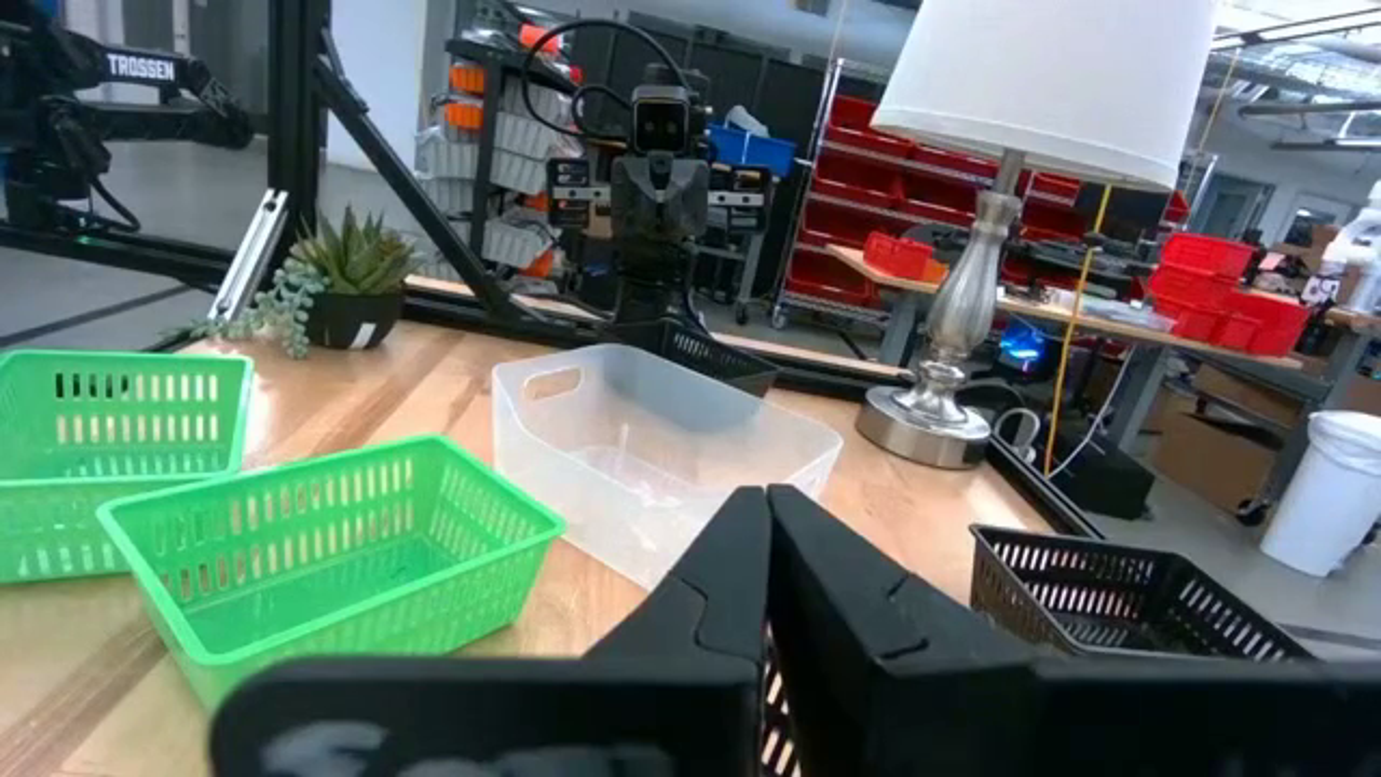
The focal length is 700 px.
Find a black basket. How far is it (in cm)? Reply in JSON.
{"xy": [1090, 596], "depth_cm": 44.5}
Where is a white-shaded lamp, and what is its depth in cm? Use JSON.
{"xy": [1047, 85], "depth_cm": 50.5}
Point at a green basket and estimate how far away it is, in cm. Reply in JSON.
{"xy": [357, 551], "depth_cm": 35.6}
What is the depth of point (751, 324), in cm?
423.4
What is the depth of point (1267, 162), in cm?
387.8
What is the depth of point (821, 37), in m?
4.260
